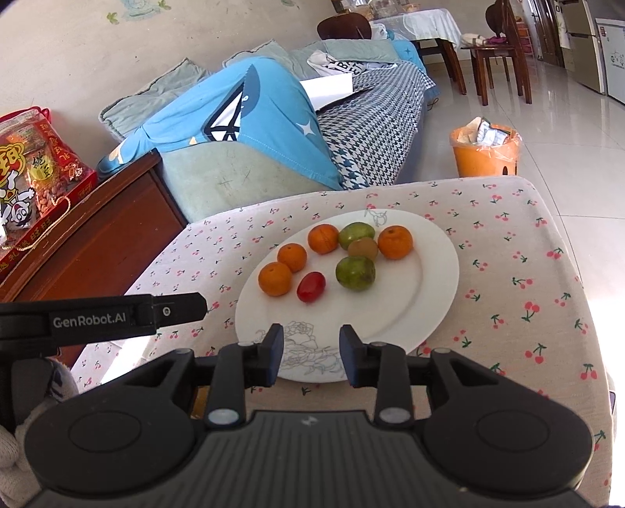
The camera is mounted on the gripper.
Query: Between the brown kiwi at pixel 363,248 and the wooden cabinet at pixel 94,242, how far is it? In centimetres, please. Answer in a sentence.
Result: The distance from the wooden cabinet at pixel 94,242 to the brown kiwi at pixel 363,248 is 42.3 cm.
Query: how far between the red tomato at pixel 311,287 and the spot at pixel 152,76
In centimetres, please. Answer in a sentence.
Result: The red tomato at pixel 311,287 and the spot at pixel 152,76 are 105.1 cm apart.
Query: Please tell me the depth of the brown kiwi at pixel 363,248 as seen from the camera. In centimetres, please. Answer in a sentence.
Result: In camera coordinates, the brown kiwi at pixel 363,248 has a depth of 25.1 cm.
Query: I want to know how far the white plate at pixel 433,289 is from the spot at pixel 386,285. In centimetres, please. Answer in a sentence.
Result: distance from the white plate at pixel 433,289 to the spot at pixel 386,285 is roughly 4.5 cm
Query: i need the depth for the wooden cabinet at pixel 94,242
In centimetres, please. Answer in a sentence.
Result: Looking through the camera, the wooden cabinet at pixel 94,242 is about 38.5 cm away.
